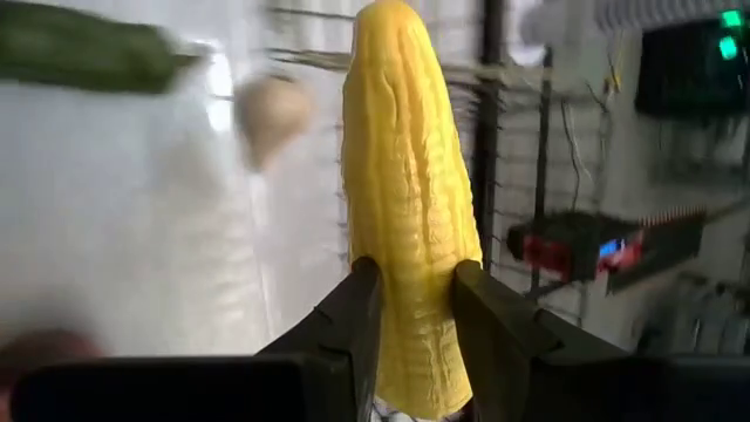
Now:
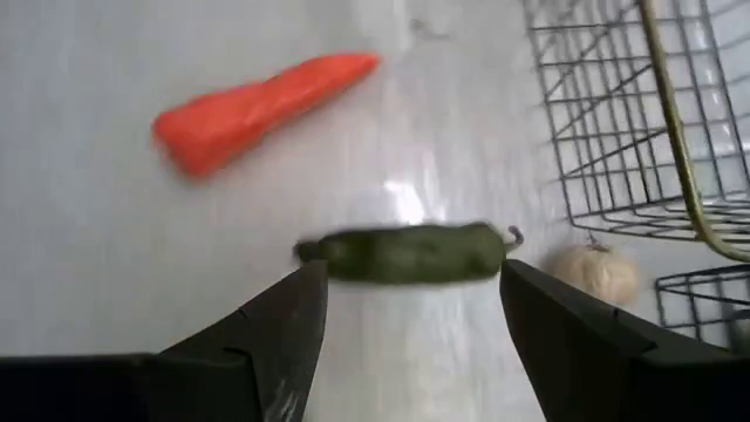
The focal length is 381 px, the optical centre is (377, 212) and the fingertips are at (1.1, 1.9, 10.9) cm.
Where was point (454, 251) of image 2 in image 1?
[105, 46]
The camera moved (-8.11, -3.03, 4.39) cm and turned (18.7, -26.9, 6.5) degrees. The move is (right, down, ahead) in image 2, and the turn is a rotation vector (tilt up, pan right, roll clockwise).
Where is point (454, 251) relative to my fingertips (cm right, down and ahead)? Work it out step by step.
Same point in image 1: (105, 46)
Lens distortion: small
Without the rotation = (105, 46) rotated by (-18.7, 26.9, -6.5) degrees = (322, 212)
Disparity in x = 322 - 454 = -132 px
Pixels from centre = 322 - 377 = -55 px
Depth = (focal length * move right - pixels from centre * move ahead) / disparity = (381 * (-8.11) - (-55) * 4.39) / (-132) = (-3089.91 - (-241.45)) / (-132) = -2848.46 / (-132) = 21.6 cm
Right of the camera = (x - centre x) * depth / focal length = (454 - 377) * 21.6 / 381 = 4.4 cm
Down from the camera = (y - centre y) * depth / focal length = (251 - 212) * 21.6 / 381 = 2.2 cm
From the fingertips = (right, down, depth) - fingertips = (4.4, 2.2, 21.6) - (1.1, 1.9, 10.9) = (3.3, 0.3, 10.7) cm
If I closed now, would that point be between the fingertips? no
